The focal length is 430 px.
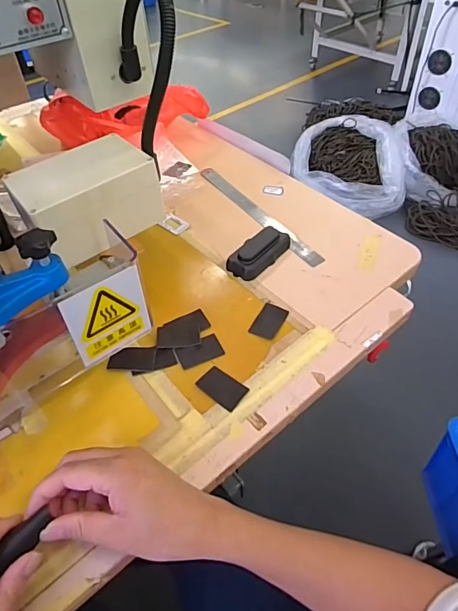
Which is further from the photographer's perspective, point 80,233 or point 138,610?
point 138,610

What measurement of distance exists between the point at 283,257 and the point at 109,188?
0.279 metres

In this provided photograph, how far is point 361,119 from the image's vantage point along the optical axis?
2114 millimetres

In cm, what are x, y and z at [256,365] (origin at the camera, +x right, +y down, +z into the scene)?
(3.3, 7.0, 51.9)

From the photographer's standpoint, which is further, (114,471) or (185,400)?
(185,400)

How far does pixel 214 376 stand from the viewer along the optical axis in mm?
510

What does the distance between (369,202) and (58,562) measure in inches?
72.45

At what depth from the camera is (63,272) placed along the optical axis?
0.434m

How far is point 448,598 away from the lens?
401mm

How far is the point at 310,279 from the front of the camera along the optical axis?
0.617 metres

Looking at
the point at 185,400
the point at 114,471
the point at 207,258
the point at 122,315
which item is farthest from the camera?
the point at 207,258

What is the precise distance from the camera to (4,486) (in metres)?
0.433

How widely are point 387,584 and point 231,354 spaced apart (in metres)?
0.265

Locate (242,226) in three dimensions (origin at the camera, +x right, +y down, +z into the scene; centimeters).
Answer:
(2.2, -13.3, 69.7)

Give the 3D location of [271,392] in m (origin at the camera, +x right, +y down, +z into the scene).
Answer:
(0.048, 0.098, 0.500)

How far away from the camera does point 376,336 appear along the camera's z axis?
21.51 inches

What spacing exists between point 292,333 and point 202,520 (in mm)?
247

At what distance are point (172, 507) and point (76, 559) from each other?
11.3 cm

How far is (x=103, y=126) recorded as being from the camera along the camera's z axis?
0.762 m

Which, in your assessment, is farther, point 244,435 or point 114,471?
point 244,435

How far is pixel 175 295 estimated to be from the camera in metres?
0.592

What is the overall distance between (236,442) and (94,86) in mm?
482

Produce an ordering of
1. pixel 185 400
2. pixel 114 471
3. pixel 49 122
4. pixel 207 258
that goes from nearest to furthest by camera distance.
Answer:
pixel 114 471, pixel 185 400, pixel 207 258, pixel 49 122
